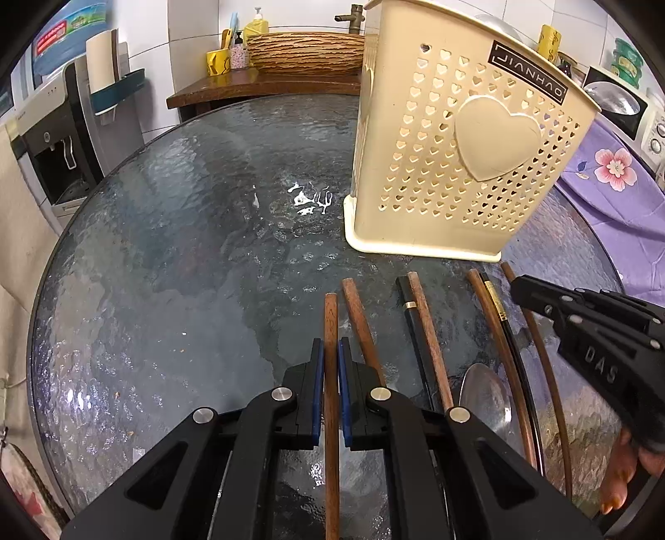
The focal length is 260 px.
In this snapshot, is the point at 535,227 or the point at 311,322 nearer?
the point at 311,322

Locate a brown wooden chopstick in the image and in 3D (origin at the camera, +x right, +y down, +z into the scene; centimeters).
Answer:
(330, 327), at (-0.1, 2.6, 13.4)

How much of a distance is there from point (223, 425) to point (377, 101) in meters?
0.138

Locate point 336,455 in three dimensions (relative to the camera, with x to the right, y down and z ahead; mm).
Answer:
(2, 82, 98)

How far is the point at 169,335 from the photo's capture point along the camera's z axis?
0.127 m

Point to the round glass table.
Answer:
(174, 249)

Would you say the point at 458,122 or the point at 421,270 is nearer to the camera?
the point at 458,122

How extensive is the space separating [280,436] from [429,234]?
14.8 cm

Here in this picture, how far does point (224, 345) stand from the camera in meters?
0.129

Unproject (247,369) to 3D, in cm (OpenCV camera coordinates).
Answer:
(-4.4, 4.8, 12.3)

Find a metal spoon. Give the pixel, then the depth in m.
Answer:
(483, 395), 0.120 m

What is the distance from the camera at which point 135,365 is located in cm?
11.2

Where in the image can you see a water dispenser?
(54, 137)

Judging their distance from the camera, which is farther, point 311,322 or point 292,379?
point 311,322

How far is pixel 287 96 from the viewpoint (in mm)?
398

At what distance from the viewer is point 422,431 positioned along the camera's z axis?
59 mm

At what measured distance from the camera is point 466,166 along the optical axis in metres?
0.113

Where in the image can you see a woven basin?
[303,52]

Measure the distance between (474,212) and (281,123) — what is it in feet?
0.953

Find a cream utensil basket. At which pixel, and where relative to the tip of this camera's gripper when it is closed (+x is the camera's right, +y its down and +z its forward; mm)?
(465,154), offset (68, -99, -25)

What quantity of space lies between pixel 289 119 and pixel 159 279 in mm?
294

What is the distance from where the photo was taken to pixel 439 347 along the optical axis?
0.428 feet

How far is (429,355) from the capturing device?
0.130 meters
